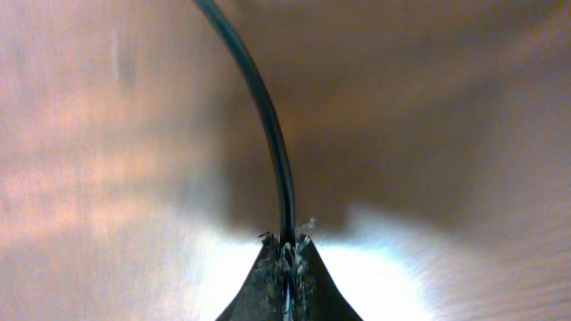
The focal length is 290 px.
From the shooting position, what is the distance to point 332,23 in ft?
0.320

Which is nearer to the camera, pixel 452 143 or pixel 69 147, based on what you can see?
pixel 452 143

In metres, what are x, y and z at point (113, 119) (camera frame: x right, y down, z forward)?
(-0.067, -0.016, 0.114)

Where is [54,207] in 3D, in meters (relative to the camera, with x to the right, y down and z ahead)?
(-0.099, 0.021, 0.125)

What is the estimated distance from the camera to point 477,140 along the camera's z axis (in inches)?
3.84

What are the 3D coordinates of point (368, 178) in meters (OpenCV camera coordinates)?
(0.031, 0.007, 0.105)

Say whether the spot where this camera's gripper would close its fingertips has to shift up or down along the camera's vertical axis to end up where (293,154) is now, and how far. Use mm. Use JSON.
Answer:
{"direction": "up", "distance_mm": 36}

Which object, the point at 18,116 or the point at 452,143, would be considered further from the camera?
the point at 18,116

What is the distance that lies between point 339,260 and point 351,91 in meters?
0.064

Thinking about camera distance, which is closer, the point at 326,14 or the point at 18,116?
the point at 326,14

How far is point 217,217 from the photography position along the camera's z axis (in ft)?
0.378

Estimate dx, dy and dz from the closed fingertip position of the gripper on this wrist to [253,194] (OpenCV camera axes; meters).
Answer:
(-0.011, -0.021, 0.017)

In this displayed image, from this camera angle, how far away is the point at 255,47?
102mm

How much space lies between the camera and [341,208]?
108 millimetres

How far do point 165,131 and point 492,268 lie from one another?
0.132 meters

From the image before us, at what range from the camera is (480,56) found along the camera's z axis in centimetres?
9.3

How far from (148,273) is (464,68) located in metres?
0.145

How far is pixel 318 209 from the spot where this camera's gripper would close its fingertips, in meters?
0.025

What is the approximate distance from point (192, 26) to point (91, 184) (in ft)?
0.253

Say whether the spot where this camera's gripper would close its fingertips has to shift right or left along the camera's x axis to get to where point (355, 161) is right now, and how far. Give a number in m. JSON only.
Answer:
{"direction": "right", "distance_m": 0.026}

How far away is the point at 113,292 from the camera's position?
0.419 ft

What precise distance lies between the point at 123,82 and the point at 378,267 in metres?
0.121

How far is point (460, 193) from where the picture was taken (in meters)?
0.101

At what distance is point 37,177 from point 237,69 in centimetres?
10.0

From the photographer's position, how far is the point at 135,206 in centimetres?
11.9
